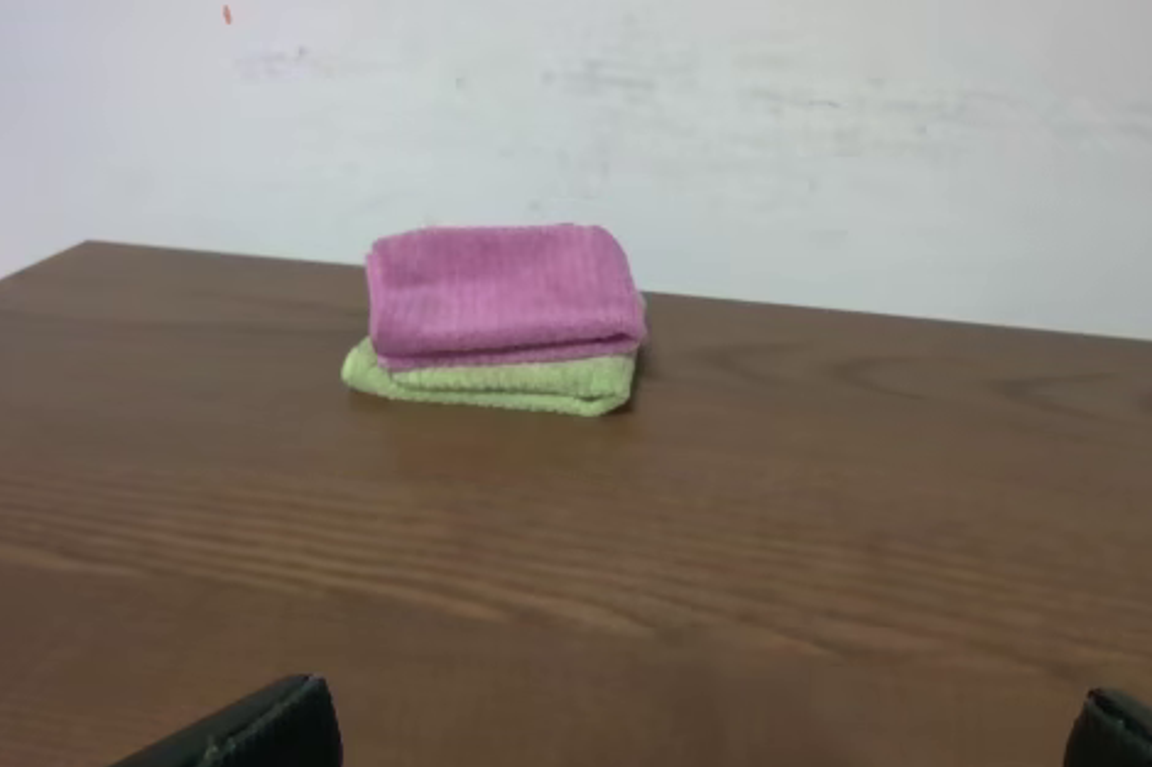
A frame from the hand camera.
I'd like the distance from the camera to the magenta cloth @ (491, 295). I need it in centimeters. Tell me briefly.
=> Looking through the camera, the magenta cloth @ (491, 295) is about 46.7cm away.
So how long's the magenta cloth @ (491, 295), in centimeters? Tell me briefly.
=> In the real world, the longest dimension of the magenta cloth @ (491, 295) is about 15.3cm.
